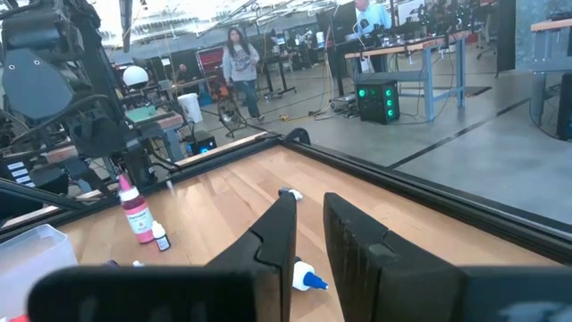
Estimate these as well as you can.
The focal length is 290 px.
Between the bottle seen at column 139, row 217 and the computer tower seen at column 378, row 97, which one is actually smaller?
the bottle
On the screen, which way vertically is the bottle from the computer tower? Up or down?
down
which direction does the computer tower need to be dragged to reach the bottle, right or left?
left
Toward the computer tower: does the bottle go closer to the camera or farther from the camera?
farther
